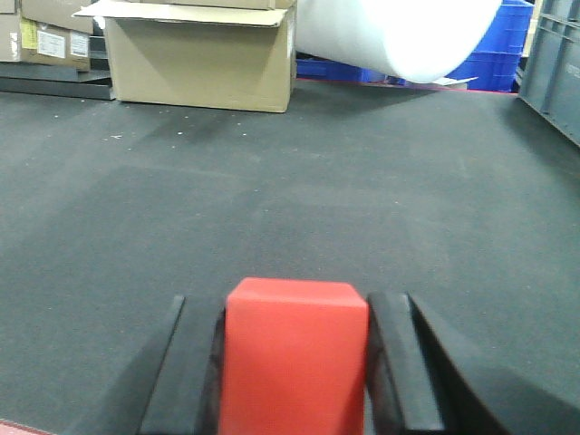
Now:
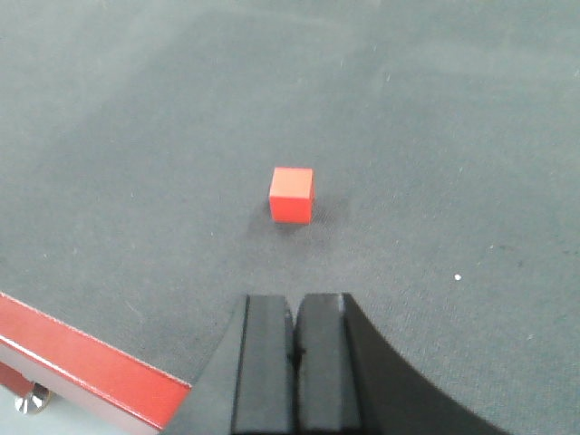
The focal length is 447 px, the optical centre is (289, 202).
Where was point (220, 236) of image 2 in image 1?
[129, 332]
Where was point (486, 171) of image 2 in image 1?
[337, 269]
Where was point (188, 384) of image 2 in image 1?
out of view
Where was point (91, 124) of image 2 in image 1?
[12, 256]
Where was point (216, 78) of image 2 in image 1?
[127, 215]
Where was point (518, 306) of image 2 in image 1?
hidden
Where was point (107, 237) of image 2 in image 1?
[26, 343]
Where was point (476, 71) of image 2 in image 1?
[329, 203]
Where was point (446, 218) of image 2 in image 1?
hidden
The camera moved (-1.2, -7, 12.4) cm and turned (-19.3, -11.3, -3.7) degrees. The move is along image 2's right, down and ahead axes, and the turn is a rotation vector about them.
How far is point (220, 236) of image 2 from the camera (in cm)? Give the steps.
In image 1: (129, 332)
Lens distortion: small
With the camera's turn undone = (129, 332) rotated by (19.3, 11.3, 3.7) degrees = (225, 168)
Disparity in y = 168 - 236 = -68 px
Pixels from centre = 168 - 202 = -34 px
Depth = (focal length * move down - pixels from centre * move ahead) / disparity = (447 * (-7) - (-34) * 12.4) / (-68) = (-3129 - (-421.6)) / (-68) = -2707.4 / (-68) = 39.8 cm
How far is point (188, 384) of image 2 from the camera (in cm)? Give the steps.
In image 1: out of view, so can't triangulate
Depth by eye ≈ 30.9 cm
